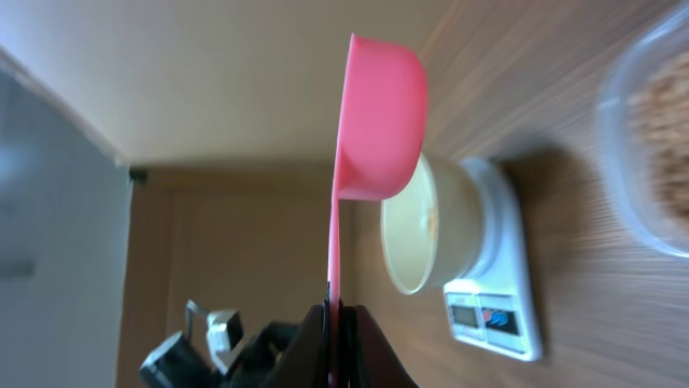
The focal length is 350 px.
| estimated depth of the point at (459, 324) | 0.449 meters |
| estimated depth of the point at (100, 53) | 0.626 meters |
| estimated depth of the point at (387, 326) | 0.808 meters |
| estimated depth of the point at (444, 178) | 0.352 meters |
